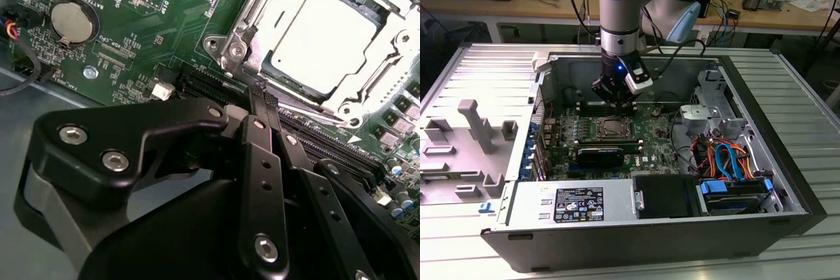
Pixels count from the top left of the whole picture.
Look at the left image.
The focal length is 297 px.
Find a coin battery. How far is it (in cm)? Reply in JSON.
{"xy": [72, 21], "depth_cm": 14.4}
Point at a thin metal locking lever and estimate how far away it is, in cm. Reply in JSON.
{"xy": [311, 112], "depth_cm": 17.0}
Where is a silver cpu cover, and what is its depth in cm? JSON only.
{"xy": [254, 12], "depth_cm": 14.0}
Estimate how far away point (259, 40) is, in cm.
14.5
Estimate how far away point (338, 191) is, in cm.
11.0
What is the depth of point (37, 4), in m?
0.15
